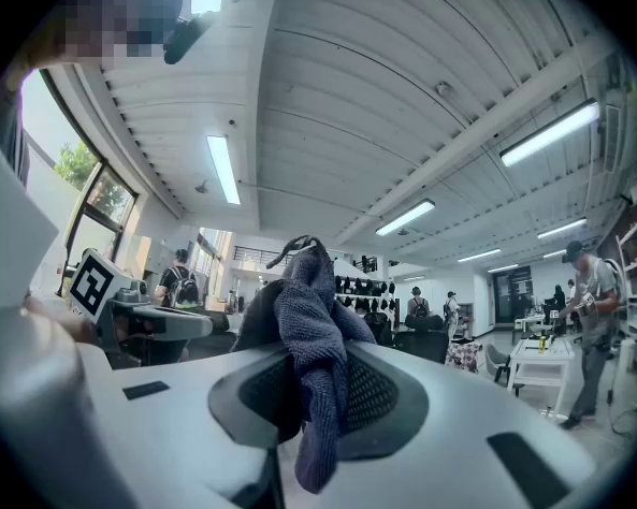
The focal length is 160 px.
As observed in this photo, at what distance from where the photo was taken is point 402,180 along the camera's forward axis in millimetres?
1978

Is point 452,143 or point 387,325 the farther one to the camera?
point 387,325

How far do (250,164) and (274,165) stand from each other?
1.118ft

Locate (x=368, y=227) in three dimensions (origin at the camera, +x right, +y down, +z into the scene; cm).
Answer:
(109.1, -59.7, 338.7)

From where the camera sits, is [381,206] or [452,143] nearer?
[452,143]

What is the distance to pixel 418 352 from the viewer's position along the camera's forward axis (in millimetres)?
1204

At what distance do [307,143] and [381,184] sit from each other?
1167mm

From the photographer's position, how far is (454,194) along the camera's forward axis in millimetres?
1984

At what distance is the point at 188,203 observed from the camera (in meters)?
2.802

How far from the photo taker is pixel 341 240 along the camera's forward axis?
3.834 m

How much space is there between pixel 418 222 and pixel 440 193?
973 mm

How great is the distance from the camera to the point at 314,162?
188.1 cm

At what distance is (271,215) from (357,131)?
2.334 meters

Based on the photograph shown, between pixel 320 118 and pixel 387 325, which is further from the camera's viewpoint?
pixel 387 325

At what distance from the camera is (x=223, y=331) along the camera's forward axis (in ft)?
3.847

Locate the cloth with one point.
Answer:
(310, 294)

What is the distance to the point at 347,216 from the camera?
308.4 centimetres

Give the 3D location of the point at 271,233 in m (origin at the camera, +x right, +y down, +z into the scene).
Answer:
(-1.107, -0.491, 3.707)
